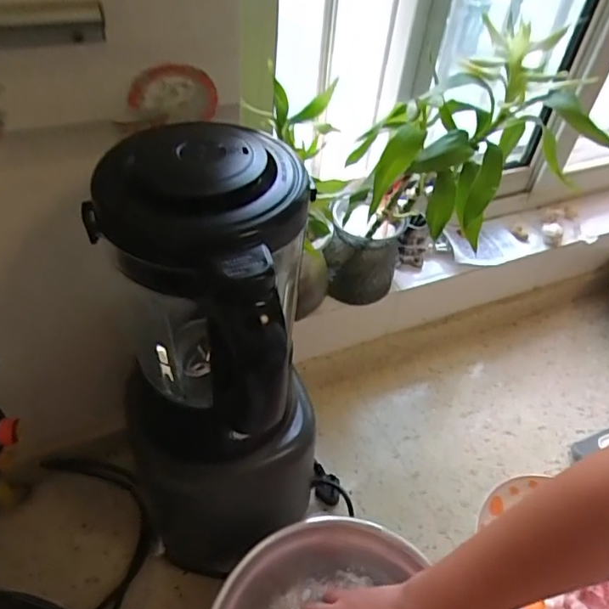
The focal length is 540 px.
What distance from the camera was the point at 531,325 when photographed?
92.1 centimetres

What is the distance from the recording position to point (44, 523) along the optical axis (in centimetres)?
63.1

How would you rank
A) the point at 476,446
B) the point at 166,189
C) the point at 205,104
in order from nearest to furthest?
1. the point at 166,189
2. the point at 205,104
3. the point at 476,446

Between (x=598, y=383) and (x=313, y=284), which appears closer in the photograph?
(x=313, y=284)

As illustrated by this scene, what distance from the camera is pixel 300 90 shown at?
1106 millimetres

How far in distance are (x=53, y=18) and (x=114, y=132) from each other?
0.090m

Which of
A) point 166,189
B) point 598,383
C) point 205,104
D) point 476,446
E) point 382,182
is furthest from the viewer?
point 598,383

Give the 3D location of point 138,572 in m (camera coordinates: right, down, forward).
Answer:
(-0.187, 0.301, 0.607)

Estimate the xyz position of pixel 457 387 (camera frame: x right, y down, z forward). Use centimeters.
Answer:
(23.5, 12.8, 82.0)

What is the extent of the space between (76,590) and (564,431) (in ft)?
2.204

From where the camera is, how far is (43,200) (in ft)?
1.529

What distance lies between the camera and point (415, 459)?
0.742m

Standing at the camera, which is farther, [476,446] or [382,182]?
[476,446]

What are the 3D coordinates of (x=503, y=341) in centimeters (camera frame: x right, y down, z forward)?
(33.4, 6.3, 89.7)

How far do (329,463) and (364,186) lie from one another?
380 millimetres

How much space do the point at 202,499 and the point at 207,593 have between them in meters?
0.155

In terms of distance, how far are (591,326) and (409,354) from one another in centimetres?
35.7

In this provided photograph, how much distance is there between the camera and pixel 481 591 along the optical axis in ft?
1.470

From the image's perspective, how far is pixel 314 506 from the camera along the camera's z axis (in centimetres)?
69.7

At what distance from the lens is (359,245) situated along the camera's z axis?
26.46 inches

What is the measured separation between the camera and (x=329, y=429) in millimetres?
758

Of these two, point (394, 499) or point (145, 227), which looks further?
point (394, 499)

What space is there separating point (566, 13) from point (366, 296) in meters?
0.727
